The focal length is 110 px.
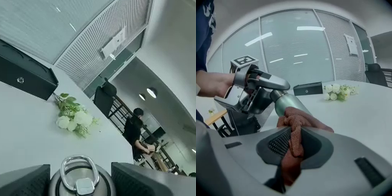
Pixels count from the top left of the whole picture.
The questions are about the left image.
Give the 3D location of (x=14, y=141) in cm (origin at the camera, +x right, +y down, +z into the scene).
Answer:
(-15.4, 7.9, 15.6)

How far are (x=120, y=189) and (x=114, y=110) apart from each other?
3305 millimetres

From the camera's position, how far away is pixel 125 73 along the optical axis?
12.825ft

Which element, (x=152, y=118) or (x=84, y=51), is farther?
(x=152, y=118)

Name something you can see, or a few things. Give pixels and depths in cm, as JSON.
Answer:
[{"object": "black box", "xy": [17, 71], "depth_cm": 25.4}]

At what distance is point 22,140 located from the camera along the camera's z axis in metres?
0.17

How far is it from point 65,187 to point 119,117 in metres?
3.40

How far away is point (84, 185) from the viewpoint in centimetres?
5.7

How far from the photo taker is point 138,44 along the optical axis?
259.2 centimetres

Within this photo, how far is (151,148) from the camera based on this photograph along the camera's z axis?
210.2cm

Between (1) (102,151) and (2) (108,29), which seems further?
(2) (108,29)

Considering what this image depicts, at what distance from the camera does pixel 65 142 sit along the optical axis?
10.91 inches

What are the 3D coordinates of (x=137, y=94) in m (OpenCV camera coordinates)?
(1.414, -0.130, 3.841)

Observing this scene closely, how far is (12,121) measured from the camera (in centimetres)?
18.5

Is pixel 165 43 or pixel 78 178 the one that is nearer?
pixel 78 178

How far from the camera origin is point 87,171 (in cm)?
7.1

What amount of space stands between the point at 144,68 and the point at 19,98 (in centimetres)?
372.2

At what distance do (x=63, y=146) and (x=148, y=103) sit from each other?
12.962 feet
